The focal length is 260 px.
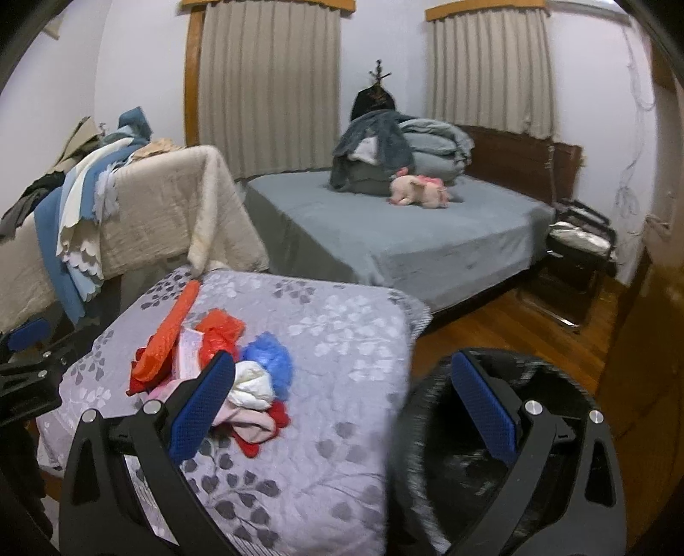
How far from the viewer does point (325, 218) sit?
101.4cm

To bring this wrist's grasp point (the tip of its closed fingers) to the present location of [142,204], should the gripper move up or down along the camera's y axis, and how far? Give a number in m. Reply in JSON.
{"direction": "up", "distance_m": 0.222}

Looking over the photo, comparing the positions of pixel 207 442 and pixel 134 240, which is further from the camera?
pixel 134 240

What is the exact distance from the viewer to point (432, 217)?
107.3 cm

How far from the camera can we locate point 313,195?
1.402m

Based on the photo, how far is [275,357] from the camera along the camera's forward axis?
0.317 metres

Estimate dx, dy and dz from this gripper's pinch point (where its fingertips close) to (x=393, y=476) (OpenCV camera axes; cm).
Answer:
(4.7, 15.5, 7.1)

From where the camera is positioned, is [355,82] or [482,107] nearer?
[482,107]

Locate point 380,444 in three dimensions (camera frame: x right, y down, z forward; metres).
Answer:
(0.040, 0.179, 0.244)

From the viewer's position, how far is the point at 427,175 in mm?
1312

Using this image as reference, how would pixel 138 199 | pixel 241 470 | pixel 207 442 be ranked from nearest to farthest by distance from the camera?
pixel 241 470 < pixel 207 442 < pixel 138 199

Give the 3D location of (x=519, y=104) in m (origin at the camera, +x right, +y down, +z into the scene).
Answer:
(1.532, -1.541, 1.501)

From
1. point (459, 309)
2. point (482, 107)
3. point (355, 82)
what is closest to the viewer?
point (459, 309)

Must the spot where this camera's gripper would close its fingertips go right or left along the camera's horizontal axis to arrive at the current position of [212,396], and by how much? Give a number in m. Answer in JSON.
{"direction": "left", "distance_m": 0.054}

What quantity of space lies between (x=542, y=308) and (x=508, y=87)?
6.368 feet

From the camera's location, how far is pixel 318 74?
2057 millimetres

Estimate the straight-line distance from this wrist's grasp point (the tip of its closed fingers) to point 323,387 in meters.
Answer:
0.218

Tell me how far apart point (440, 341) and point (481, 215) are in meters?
0.653

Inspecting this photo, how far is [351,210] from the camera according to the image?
3.687ft

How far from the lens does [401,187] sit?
1220 mm

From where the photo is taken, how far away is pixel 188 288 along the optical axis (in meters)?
0.312

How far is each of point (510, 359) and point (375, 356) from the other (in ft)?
0.668

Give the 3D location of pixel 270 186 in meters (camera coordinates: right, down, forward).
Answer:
(-0.508, -0.651, 1.677)

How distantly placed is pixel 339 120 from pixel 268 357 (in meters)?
2.798

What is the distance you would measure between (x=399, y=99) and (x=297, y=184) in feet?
6.708

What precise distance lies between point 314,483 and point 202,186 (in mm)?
618
